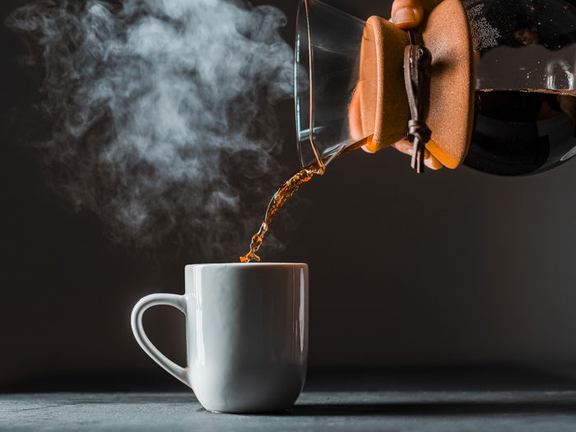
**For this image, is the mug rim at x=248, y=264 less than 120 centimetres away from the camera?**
Yep

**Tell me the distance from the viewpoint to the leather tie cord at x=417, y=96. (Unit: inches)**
That's 30 inches.

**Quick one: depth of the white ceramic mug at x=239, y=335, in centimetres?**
It's 81 centimetres away.

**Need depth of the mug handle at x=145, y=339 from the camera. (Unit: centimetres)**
84 centimetres.

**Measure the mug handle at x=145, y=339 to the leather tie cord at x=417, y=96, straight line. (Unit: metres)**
About 0.25 metres apart.

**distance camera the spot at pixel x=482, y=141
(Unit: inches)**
The camera is 32 inches from the spot at pixel x=482, y=141.

